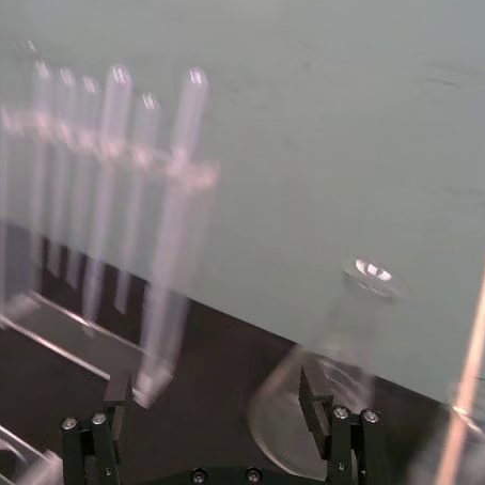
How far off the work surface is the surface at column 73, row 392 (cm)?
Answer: Relative to the work surface, the height of the surface at column 73, row 392 is 0.0 cm.
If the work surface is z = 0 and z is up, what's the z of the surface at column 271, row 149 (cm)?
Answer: The surface at column 271, row 149 is 13.3 cm above the work surface.
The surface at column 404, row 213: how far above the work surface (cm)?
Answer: The surface at column 404, row 213 is 9.7 cm above the work surface.
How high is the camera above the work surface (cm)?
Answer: The camera is 25.9 cm above the work surface.
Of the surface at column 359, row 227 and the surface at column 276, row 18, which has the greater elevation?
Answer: Of the surface at column 359, row 227 and the surface at column 276, row 18, the surface at column 276, row 18 is higher.
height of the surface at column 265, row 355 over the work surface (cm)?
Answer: Relative to the work surface, the height of the surface at column 265, row 355 is 0.0 cm.
